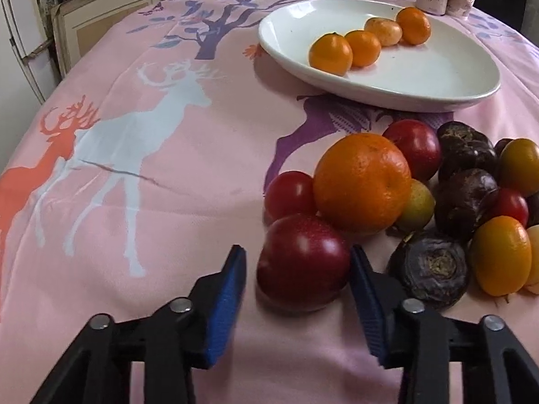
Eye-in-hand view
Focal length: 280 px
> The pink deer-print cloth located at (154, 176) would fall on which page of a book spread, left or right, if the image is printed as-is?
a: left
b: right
a: left
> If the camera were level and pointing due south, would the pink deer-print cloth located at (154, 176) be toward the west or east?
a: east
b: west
a: east
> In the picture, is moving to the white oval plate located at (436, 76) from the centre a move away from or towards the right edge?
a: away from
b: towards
b: towards
